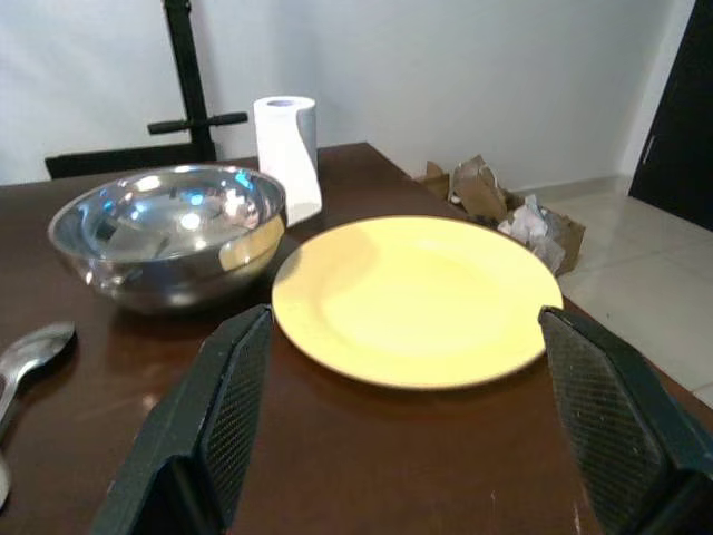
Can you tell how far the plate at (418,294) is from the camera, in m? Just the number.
0.348
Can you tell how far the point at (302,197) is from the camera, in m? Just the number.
0.441
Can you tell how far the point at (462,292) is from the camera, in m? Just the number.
0.350
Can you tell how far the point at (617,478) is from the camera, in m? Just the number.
0.075
